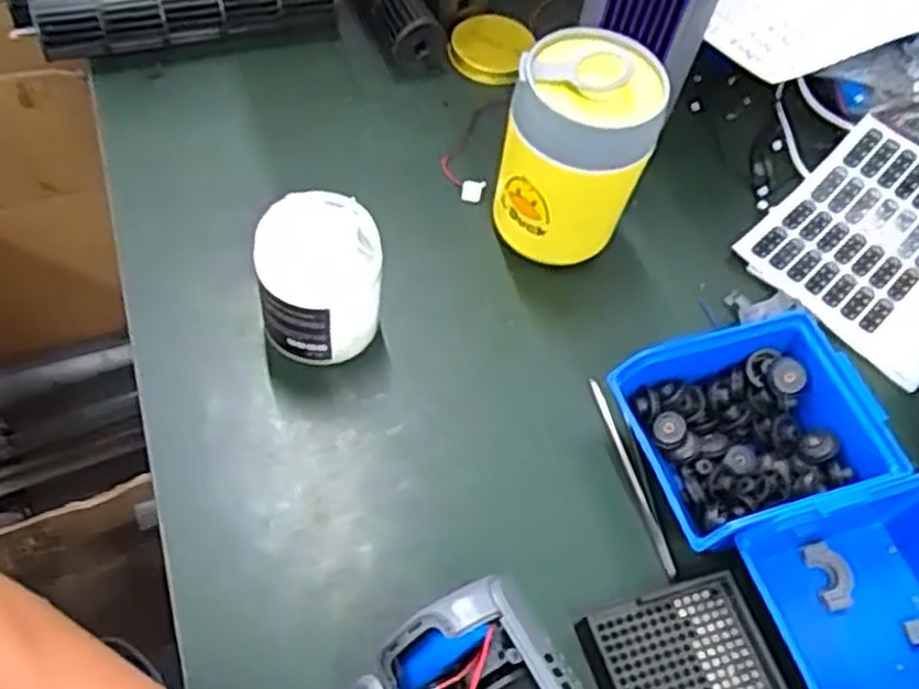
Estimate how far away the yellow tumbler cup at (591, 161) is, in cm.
55.3
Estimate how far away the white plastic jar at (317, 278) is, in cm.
52.0
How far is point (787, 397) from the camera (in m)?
0.466
